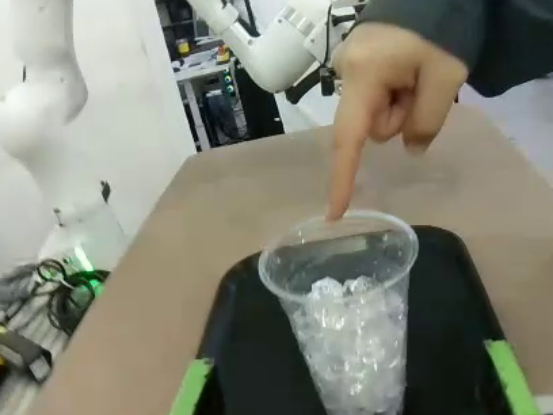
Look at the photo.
depth of the point at x=255, y=368
Report lengths in inches.

16.2 inches

Where along the depth axis is the point at x=336, y=267, counting from the camera (inches)?

12.0 inches

Work out how far the point at x=367, y=38 is from the camera's viewpoint. Report lengths in inches.

10.5 inches

